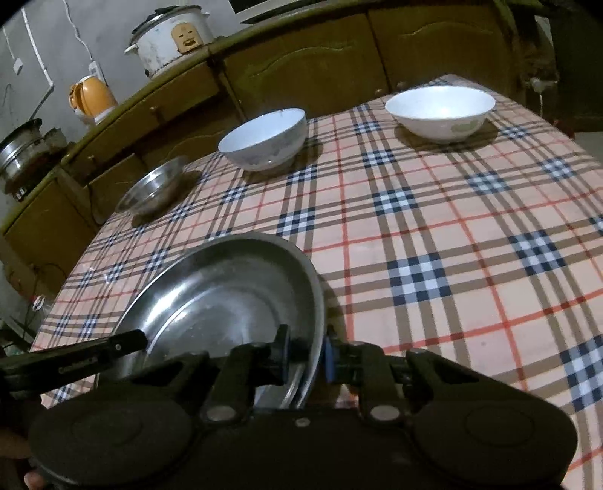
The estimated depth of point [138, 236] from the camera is 41.0 cm.
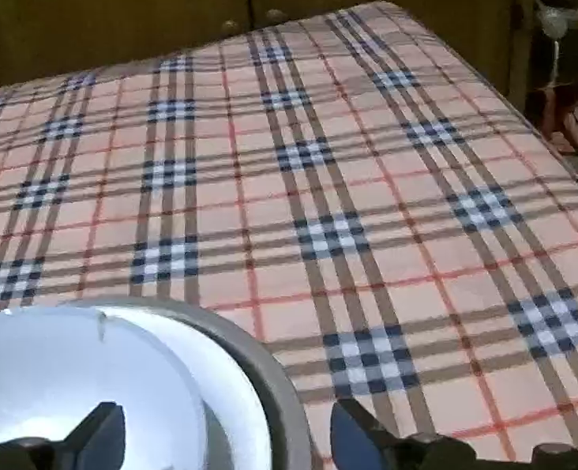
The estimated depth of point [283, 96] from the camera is 50.9 cm.
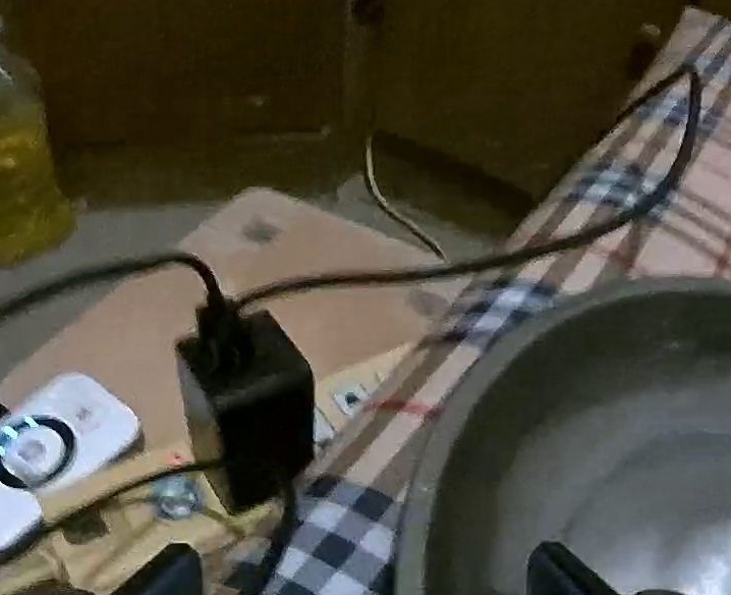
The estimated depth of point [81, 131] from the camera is 93.5 cm.
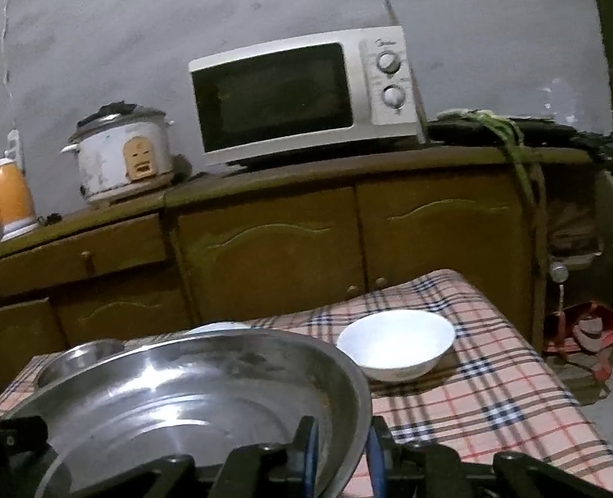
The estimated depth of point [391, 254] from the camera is 82.9 cm.
